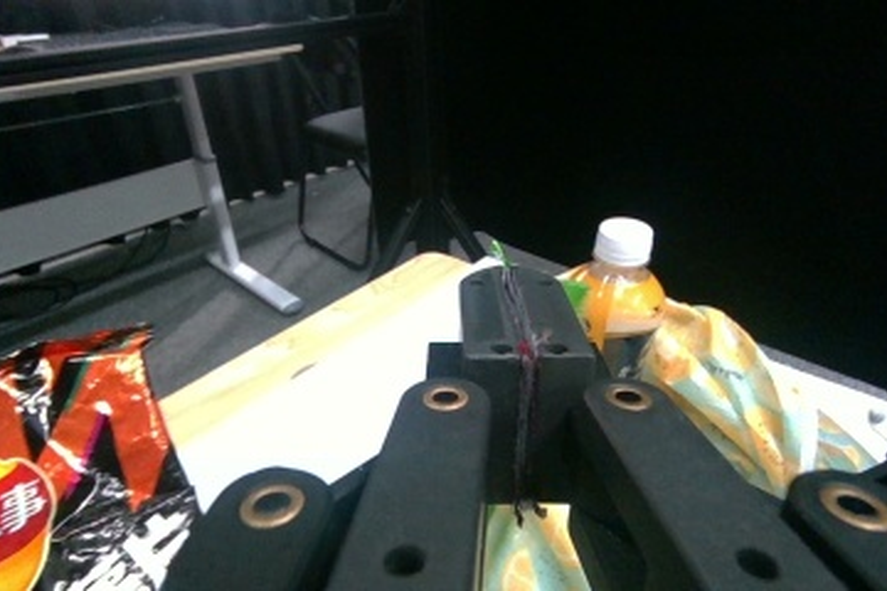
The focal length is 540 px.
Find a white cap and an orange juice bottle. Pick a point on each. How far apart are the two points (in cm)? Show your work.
White cap: at (619, 247), depth ~ 29.8 cm
Orange juice bottle: at (624, 299), depth ~ 30.6 cm
Difference across the image ~ 2.9 cm
Depth difference = 30.6 - 29.8 = 0.8 cm
Straight-line distance = sqrt(difference across the image**2 + depth difference**2) = sqrt(2.9**2 + 0.8**2) = 3.0 cm
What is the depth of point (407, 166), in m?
1.54
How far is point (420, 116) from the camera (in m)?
1.44
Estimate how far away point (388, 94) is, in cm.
140.8
